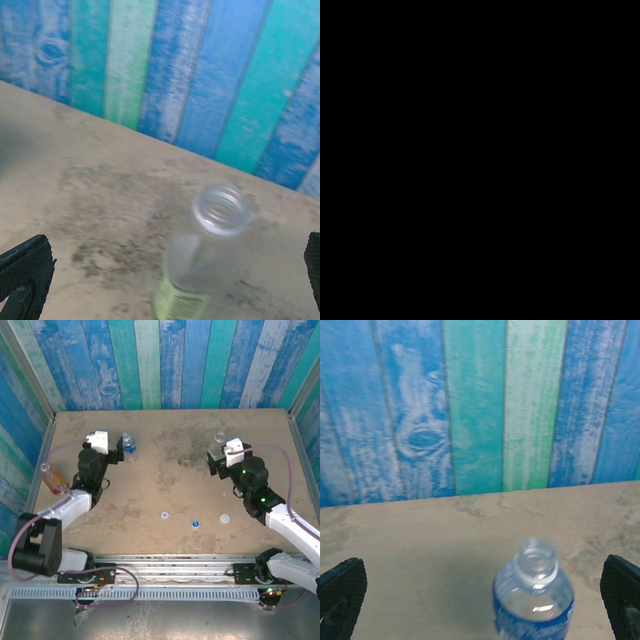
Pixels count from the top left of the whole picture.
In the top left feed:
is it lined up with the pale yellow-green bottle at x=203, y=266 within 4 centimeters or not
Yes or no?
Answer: no
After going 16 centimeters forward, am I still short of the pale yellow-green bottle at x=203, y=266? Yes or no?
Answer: no
